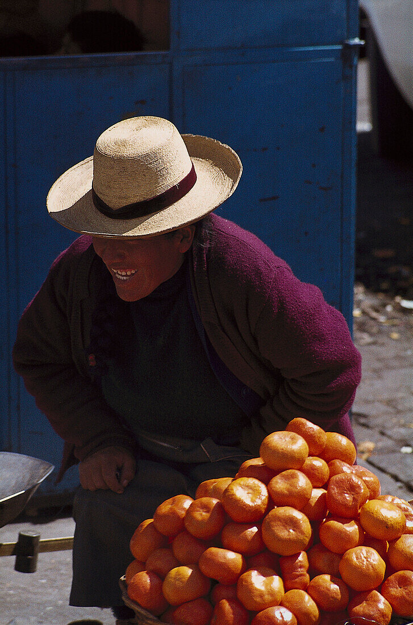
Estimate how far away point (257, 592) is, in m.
2.521
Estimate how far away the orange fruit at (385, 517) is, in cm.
257.6
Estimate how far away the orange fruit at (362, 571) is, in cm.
253.3
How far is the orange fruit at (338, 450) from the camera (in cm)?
273.3
